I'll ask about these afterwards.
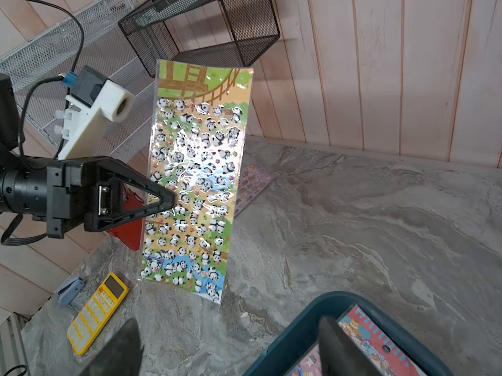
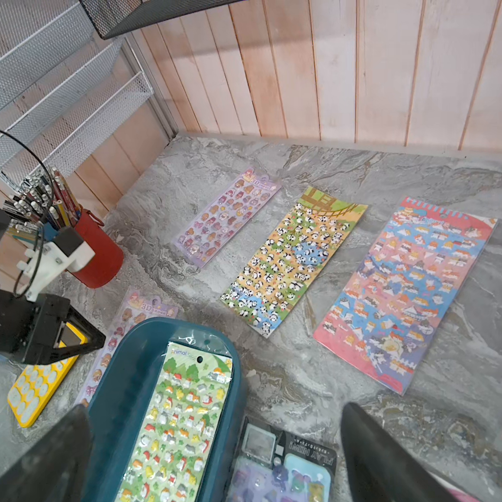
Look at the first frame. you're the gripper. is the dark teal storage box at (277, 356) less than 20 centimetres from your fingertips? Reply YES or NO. NO
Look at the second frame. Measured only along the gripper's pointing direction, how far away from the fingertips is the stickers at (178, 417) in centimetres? 16.9 centimetres
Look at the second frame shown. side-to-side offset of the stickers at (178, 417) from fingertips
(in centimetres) 4.9 centimetres to the left
